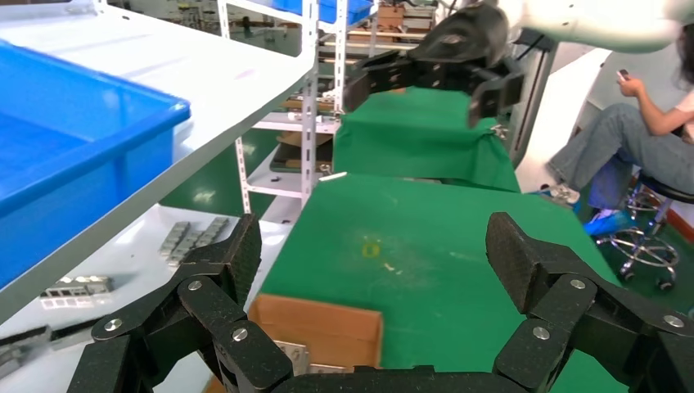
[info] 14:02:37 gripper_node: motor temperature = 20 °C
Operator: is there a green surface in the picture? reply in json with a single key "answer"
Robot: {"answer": "yes"}
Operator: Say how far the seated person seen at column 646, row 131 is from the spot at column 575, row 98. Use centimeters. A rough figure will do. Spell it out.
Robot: thirty-two centimetres
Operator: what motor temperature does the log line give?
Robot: the log gives a motor temperature of 20 °c.
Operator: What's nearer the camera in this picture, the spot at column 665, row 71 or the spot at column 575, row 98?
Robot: the spot at column 575, row 98
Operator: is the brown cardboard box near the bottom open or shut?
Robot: it's open
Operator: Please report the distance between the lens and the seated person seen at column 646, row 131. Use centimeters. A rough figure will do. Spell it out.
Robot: one hundred fifty-seven centimetres
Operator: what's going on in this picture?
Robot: a black robot gripper is held over a green-covered table in a workshop, with white shelves holding a blue bin on the left and someone sitting on a stool on the right.
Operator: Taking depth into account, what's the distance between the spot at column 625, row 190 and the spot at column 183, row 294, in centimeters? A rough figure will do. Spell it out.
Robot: two hundred fifty centimetres
